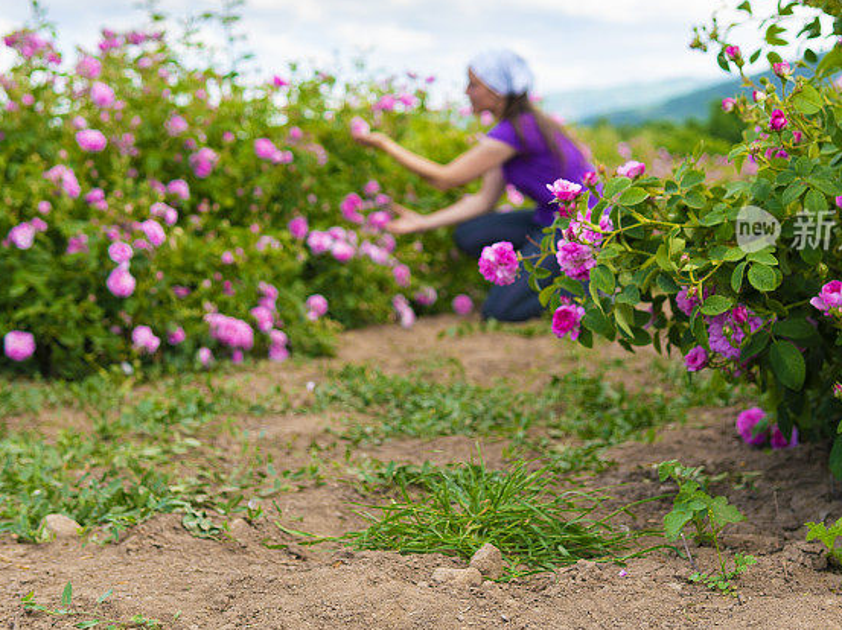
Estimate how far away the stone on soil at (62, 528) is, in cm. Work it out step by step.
Edges: (42, 526), (81, 526)
True span ≈ 9.9 cm
Span in pixels = 81 - 42 = 39 px
Focal length ≈ 940 px
Depth = focal length * true span / span in pixels = 940 * 9.9 / 39 = 238.6 cm
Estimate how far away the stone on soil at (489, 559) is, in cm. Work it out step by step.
Edges: (474, 552), (503, 572)
True span ≈ 7.8 cm
Span in pixels = sqrt((503 - 474)^2 + (572 - 552)^2) = 35 px
Depth = focal length * true span / span in pixels = 940 * 7.8 / 35 = 209.5 cm
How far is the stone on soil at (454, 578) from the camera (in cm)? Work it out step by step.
Edges: (431, 576), (482, 577)
True span ≈ 11.1 cm
Span in pixels = sqrt((482 - 431)^2 + (577 - 576)^2) = 51 px
Depth = focal length * true span / span in pixels = 940 * 11.1 / 51 = 204.6 cm
